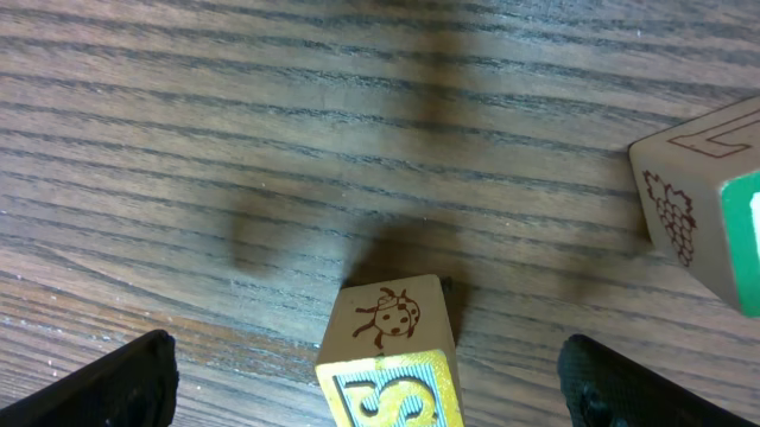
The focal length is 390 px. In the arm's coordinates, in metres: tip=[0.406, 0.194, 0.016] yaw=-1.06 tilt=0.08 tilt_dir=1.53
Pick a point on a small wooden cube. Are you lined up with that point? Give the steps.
Small wooden cube: at (386, 361)
Where the gripper would land: (375, 353)
Error right in the picture ~ 0.003 m
Error up in the picture ~ 0.009 m (measured in the arm's xy plane; from this camera angle, the point appears below the landing spot)
Picture right, in the arm's axes = (cos(yaw), sin(yaw)) = (cos(-1.06), sin(-1.06)) = (0.489, -0.872)
Picture up, in the arm's axes = (-sin(yaw), cos(yaw)) = (0.872, 0.489)
Move = error right * picture right + error up * picture up = 0.003 * (0.489, -0.872) + 0.009 * (0.872, 0.489) = (0.009, 0.002) m
New position = tip + move = (0.406, 0.194) + (0.009, 0.002) = (0.415, 0.196) m
Distance to move = sqrt(0.009**2 + 0.002**2) = 0.009 m
Lined up (within 0.02 m)? 0.009 < 0.02, so yes
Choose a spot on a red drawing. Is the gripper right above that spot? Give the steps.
Red drawing: at (397, 308)
Where the gripper would land: (375, 353)
Error right in the picture ~ 0.004 m
Error up in the picture ~ 0.009 m
Picture right, in the arm's axes = (cos(yaw), sin(yaw)) = (cos(-1.06), sin(-1.06)) = (0.489, -0.872)
Picture up, in the arm's axes = (-sin(yaw), cos(yaw)) = (0.872, 0.489)
Move = error right * picture right + error up * picture up = 0.004 * (0.489, -0.872) + 0.009 * (0.872, 0.489) = (0.010, 0.001) m
New position = tip + move = (0.406, 0.194) + (0.010, 0.001) = (0.416, 0.195) m
Distance to move = sqrt(0.010**2 + 0.001**2) = 0.010 m
Lined up (within 0.02 m)? 0.010 < 0.02, so yes
